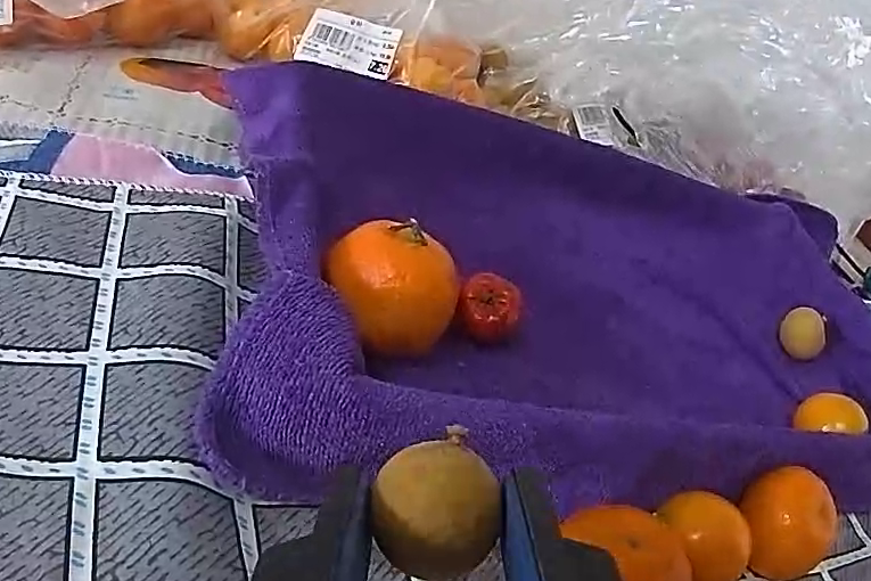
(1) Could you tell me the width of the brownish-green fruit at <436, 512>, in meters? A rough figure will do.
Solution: 0.02 metres
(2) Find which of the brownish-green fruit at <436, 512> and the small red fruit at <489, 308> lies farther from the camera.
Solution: The small red fruit
